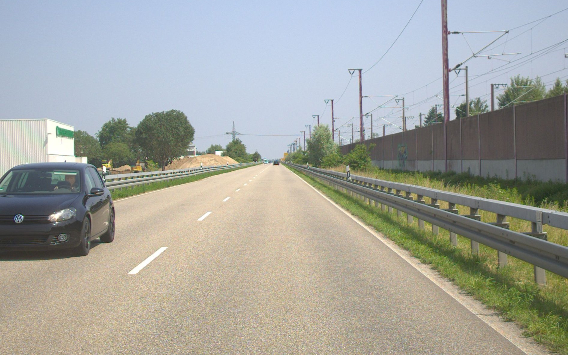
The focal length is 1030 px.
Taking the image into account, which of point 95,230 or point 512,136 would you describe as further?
point 512,136

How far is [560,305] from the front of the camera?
10086 mm

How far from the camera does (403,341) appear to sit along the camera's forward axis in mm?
8765

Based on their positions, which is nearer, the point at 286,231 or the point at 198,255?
the point at 198,255

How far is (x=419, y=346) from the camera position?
8541mm

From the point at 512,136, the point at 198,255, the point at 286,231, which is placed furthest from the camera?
the point at 512,136

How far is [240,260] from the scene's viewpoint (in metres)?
15.5

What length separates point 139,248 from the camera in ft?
56.5

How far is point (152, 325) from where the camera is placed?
943 centimetres

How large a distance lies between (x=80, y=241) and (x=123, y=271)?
323 centimetres

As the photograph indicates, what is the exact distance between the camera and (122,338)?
28.8 ft

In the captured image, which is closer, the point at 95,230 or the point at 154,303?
the point at 154,303

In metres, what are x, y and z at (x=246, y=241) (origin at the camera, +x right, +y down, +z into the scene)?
(-0.69, 1.17, 18.81)

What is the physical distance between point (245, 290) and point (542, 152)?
29676 millimetres

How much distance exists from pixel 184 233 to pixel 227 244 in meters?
2.56

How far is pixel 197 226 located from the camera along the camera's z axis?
895 inches

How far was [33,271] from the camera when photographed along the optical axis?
13948mm

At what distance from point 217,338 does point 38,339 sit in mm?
1500

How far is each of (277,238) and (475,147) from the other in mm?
35853

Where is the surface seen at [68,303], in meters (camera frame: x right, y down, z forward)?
(-2.27, 1.32, 10.85)

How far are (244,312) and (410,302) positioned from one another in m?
1.95

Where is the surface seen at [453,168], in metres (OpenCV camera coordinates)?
(10.01, -0.55, 60.70)

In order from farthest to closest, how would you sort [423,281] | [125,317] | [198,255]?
1. [198,255]
2. [423,281]
3. [125,317]
